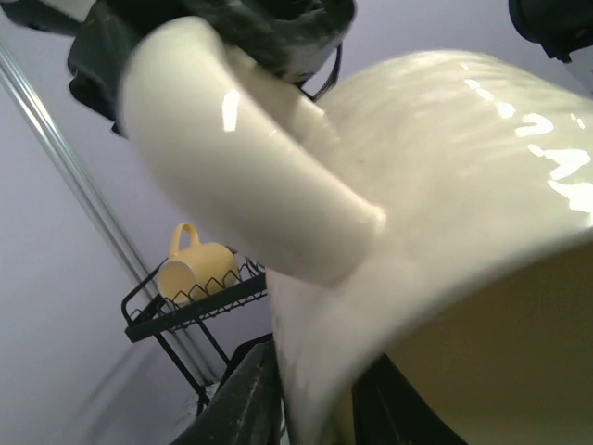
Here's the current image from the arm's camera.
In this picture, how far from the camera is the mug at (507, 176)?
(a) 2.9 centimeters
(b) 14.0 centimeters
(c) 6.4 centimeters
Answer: (c) 6.4 centimeters
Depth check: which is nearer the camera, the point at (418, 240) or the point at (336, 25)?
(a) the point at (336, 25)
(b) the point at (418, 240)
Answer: (b) the point at (418, 240)
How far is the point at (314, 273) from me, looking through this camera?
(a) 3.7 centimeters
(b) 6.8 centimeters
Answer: (b) 6.8 centimeters
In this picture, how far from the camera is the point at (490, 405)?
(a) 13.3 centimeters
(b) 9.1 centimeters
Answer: (a) 13.3 centimeters
